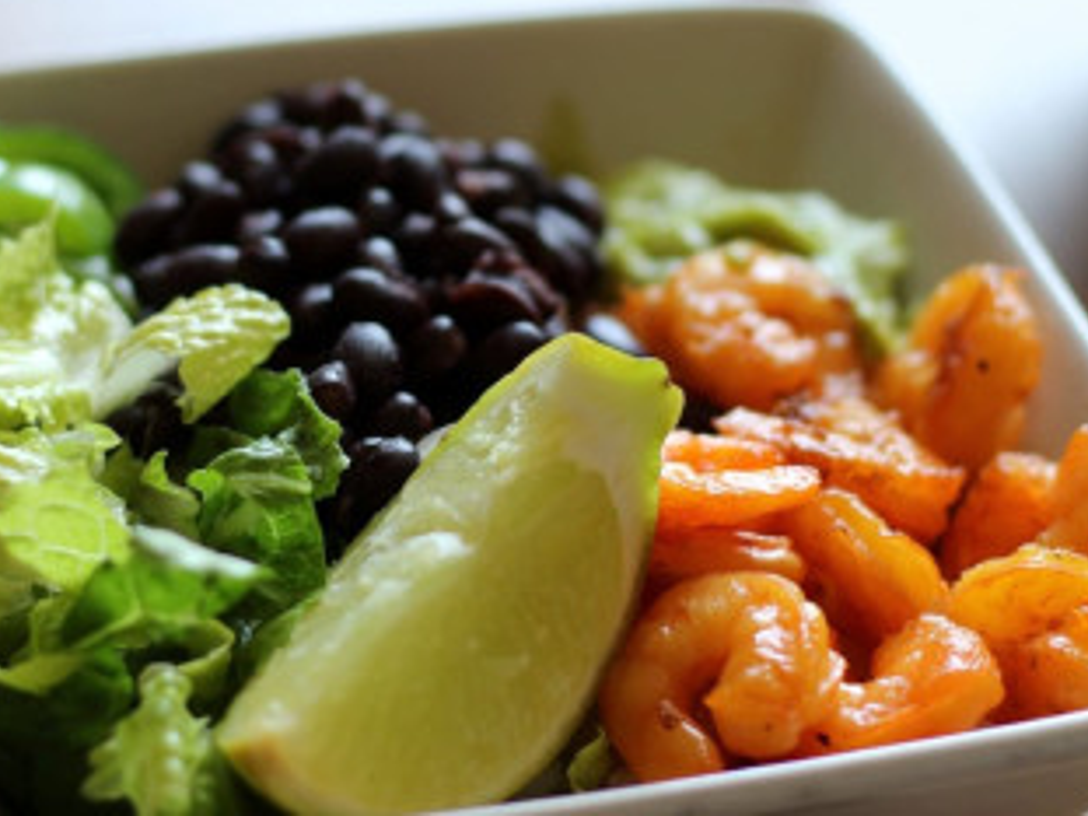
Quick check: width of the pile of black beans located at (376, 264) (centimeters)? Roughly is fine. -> around 5cm
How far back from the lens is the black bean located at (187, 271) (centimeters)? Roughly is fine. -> around 37cm
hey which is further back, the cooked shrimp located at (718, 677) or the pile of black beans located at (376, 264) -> the pile of black beans
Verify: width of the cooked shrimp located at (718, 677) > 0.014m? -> yes
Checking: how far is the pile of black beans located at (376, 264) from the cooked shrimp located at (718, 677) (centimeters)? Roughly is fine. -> around 8cm
